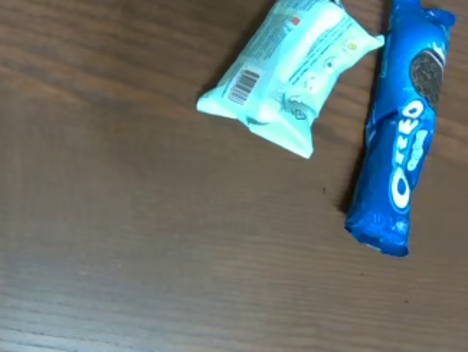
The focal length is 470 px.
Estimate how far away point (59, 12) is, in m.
0.315
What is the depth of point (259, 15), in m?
0.345
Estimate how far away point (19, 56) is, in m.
0.310
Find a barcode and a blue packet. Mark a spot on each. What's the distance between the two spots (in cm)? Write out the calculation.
Barcode: pixel (239, 91), depth ≈ 31.0 cm
Blue packet: pixel (401, 124), depth ≈ 33.4 cm
Difference in the image plane ≈ 11.8 cm
Depth difference = 33.4 - 31.0 = 2.4 cm
Distance = sqrt(difference in the image plane^2 + depth difference^2) = sqrt(11.8^2 + 2.4^2) = 12.0 cm
